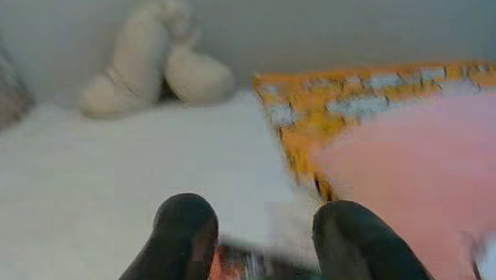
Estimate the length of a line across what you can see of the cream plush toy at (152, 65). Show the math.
Actual span ≈ 25.7 cm
Endpoints: (143, 5), (158, 99)
Apparent span = √((158 - 143)² + (99 - 5)²) = 95 px
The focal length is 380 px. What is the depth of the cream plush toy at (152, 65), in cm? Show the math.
Depth = focal length × actual span / apparent span = 380 × 25.7 / 95 = 102.8 cm
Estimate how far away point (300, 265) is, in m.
0.34
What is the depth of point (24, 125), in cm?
105.4
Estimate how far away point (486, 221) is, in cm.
27.8
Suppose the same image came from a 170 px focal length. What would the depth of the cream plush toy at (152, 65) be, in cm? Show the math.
Depth = focal length × actual span / apparent span = 170 × 25.7 / 95 = 46.0 cm
